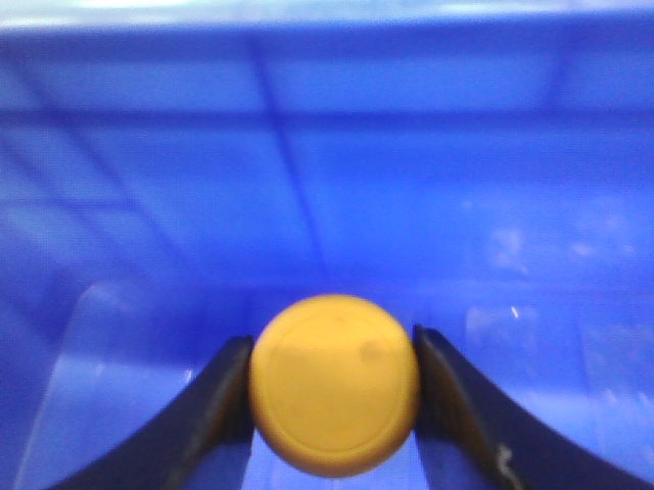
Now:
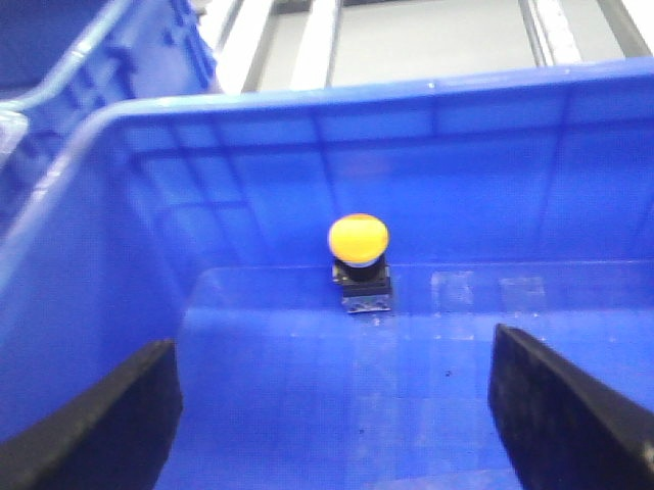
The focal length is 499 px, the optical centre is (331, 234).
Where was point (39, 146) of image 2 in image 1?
out of view
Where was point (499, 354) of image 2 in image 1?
on the gripper
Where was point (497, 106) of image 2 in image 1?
out of view
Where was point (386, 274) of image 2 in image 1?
hidden
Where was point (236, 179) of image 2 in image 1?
[101, 168]
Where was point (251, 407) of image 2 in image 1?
out of view
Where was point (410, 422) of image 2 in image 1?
out of view
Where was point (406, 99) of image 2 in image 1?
[502, 25]
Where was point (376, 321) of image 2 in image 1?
hidden
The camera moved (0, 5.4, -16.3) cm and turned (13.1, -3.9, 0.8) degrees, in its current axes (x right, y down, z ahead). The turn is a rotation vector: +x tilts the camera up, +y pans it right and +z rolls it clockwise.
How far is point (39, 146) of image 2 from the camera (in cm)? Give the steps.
Same point in image 1: out of view, so can't triangulate
Depth by eye ≈ 33.2 cm
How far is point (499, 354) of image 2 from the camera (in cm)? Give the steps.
Same point in image 1: it moves with the camera, so can't triangulate
Depth by eye ≈ 11.1 cm
